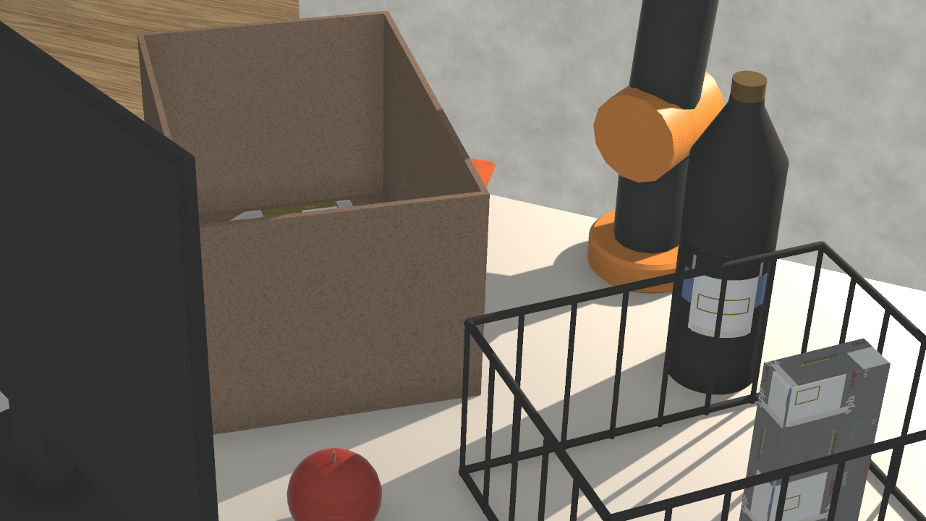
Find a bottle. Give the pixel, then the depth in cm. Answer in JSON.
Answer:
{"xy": [726, 231], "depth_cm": 150.8}

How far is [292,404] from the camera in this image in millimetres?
1540

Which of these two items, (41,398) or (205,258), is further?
(205,258)

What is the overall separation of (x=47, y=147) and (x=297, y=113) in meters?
0.659

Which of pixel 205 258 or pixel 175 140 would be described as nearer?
pixel 205 258

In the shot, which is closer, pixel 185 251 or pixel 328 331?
pixel 185 251

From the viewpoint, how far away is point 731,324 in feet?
5.125

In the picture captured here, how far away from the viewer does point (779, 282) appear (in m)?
1.769

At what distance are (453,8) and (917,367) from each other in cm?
98.0

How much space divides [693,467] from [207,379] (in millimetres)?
558

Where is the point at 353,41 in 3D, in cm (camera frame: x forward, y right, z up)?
(178.0, -11.5, 22.9)

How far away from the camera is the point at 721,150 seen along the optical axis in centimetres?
148.3

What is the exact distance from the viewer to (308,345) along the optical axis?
1.509 m

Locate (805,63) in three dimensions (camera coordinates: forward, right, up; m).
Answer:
(2.074, 0.418, 0.240)

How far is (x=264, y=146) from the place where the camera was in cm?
181.9

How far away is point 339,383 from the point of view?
5.059 ft

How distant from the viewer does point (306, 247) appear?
4.766 feet

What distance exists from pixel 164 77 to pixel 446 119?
33.7 centimetres
